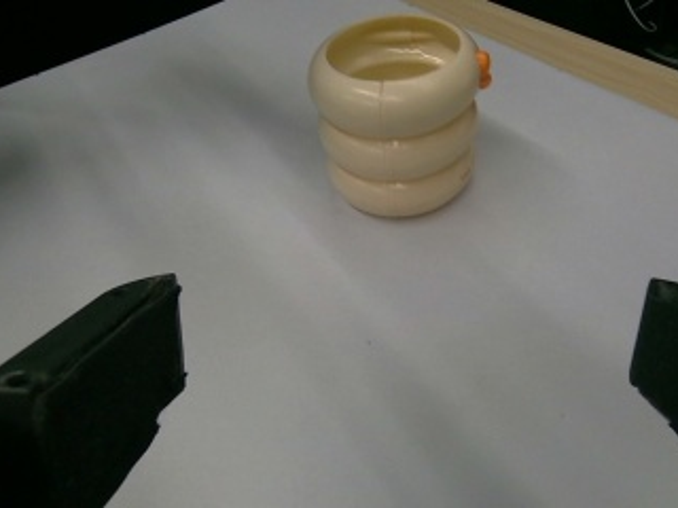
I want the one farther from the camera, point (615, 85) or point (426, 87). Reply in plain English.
Point (615, 85) lies farther out.
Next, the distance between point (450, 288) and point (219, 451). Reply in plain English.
It's about 15.3 centimeters.
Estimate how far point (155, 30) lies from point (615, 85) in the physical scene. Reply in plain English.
Roughly 51.6 centimeters in a straight line.
